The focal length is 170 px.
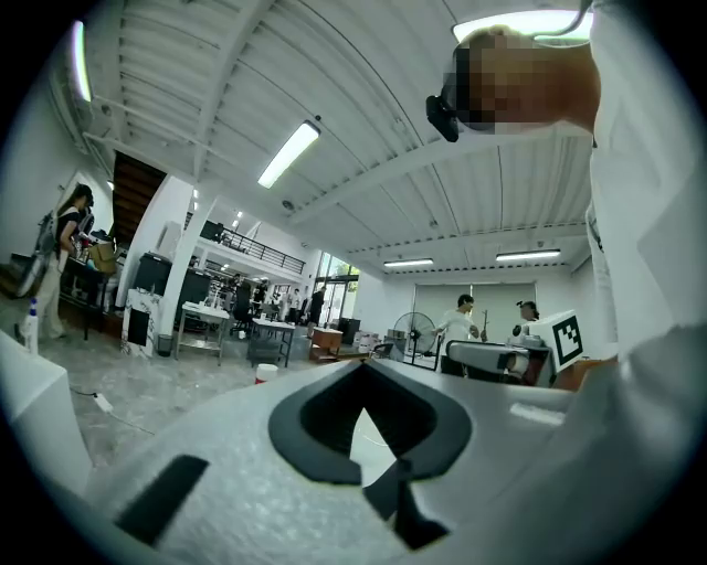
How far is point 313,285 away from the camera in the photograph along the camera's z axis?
504.4 cm

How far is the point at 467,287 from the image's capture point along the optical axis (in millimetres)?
4014

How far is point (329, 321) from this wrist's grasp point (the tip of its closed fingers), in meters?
4.980

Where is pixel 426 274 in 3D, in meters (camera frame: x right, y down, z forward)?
(1.971, -0.208, 4.477)

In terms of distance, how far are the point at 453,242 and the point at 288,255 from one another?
4.480m

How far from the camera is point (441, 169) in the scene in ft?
5.050

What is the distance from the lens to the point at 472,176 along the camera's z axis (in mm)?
1485

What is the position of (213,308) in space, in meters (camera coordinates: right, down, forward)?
(-2.251, 0.424, 2.145)

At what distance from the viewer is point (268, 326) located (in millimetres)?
2495

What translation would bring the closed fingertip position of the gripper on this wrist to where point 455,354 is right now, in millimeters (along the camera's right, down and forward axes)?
(112, 36, 66)

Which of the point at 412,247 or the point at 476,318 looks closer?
the point at 412,247

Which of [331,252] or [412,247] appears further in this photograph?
[331,252]

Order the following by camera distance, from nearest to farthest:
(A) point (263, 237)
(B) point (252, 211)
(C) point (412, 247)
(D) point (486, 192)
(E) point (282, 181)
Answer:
(D) point (486, 192), (E) point (282, 181), (B) point (252, 211), (C) point (412, 247), (A) point (263, 237)

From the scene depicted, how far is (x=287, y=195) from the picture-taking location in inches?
95.77

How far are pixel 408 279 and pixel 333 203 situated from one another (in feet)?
10.589

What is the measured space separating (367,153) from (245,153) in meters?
1.578

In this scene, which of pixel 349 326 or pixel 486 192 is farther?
pixel 349 326

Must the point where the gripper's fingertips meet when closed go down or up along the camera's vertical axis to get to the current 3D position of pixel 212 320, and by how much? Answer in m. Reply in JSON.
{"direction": "down", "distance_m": 0.510}

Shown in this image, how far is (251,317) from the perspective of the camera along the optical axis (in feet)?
10.399

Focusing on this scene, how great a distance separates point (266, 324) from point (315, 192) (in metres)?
2.219

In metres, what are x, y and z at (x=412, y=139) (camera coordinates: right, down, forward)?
(0.540, -1.377, 1.281)

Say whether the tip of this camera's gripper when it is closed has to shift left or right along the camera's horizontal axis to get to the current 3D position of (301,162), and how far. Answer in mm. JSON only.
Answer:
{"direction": "left", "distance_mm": 702}

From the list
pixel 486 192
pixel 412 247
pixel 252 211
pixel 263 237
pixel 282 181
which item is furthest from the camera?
pixel 263 237

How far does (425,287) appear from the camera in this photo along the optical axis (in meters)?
4.604

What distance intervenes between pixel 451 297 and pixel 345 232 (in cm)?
326.8

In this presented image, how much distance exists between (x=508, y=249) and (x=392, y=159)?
2.985 meters

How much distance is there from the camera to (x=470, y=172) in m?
1.457
